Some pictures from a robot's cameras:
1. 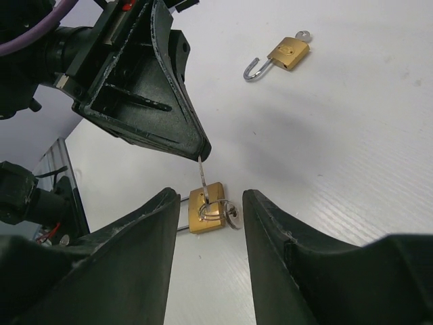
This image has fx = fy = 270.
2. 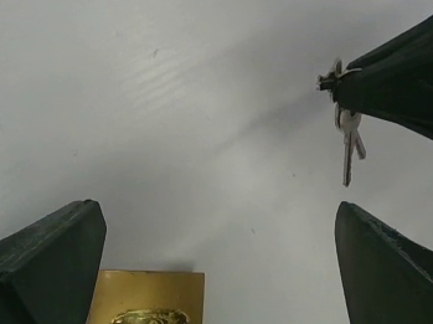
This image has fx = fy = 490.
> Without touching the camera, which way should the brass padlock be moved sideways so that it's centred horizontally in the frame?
right
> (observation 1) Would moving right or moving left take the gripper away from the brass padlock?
left
